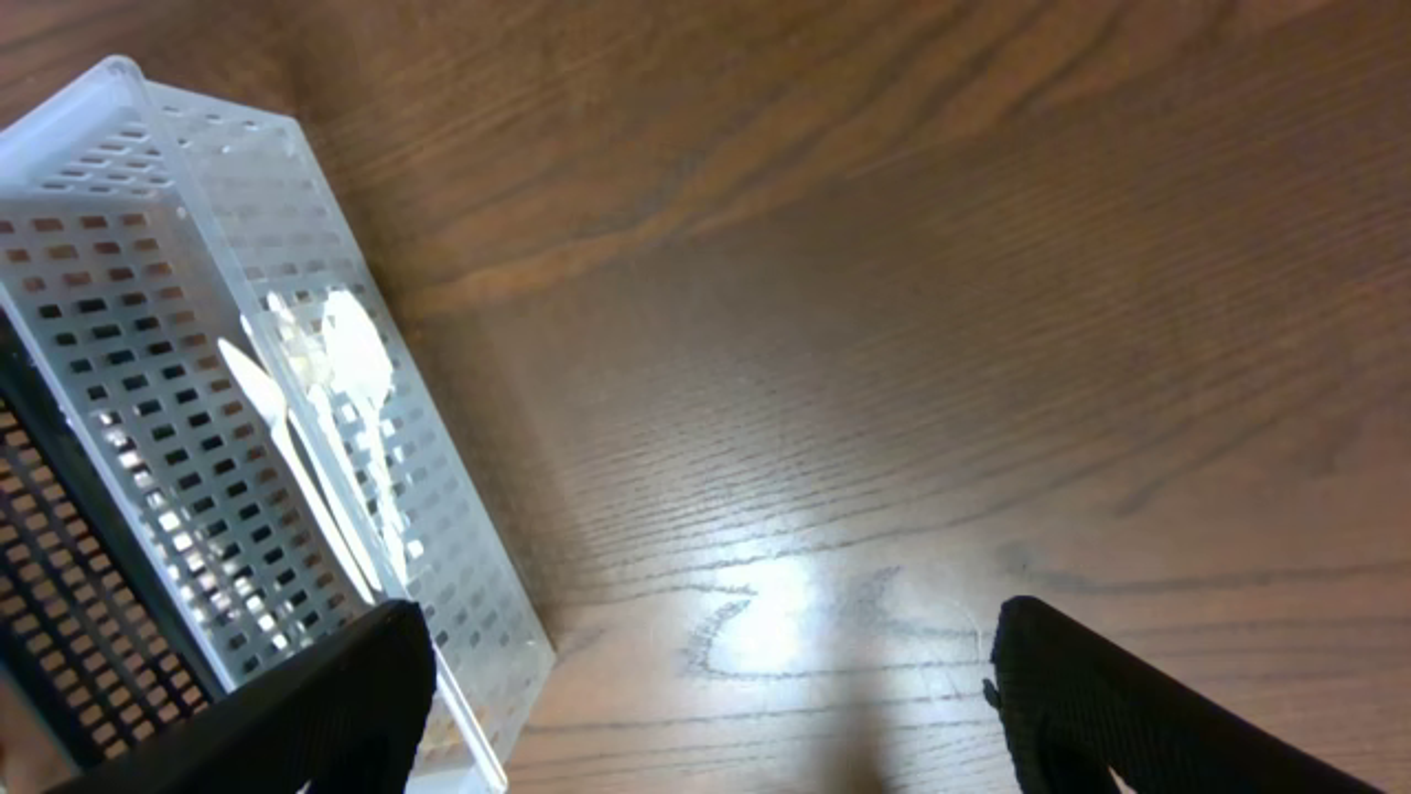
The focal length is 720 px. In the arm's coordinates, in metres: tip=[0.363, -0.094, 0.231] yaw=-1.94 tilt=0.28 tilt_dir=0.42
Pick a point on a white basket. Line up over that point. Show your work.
White basket: pixel (179, 245)
Spot straight below the gripper: (806, 349)
Error right in the image ~ -0.332 m
Error up in the image ~ 0.043 m
Image right, in the arm's axes = (cos(yaw), sin(yaw)) = (cos(-1.94), sin(-1.94)) = (-0.361, -0.933)
Image up, in the arm's axes = (-sin(yaw), cos(yaw)) = (0.933, -0.361)
Move = error right * image right + error up * image up = -0.332 * (-0.361, -0.933) + 0.043 * (0.933, -0.361) = (0.160, 0.294) m
Goal = tip + move = (0.363, -0.094) + (0.160, 0.294) = (0.523, 0.200) m
Distance to move = sqrt(0.160**2 + 0.294**2) = 0.335 m
Lined up already (within 0.02 m)? 0.335 >= 0.02, so no
